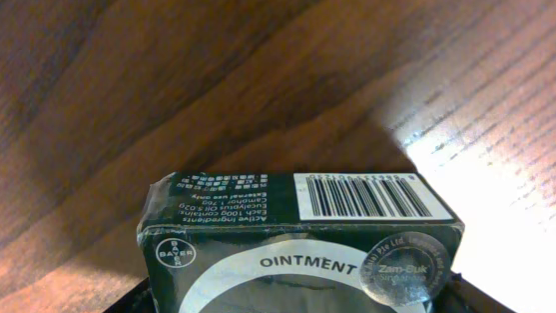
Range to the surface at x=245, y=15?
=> 6.8 centimetres.
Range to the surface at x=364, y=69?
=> 7.3 centimetres.
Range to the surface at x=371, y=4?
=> 6.8 centimetres.
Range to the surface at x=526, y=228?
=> 9.1 centimetres.
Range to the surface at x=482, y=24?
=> 6.9 centimetres.
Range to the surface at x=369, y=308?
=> 6.9 centimetres.
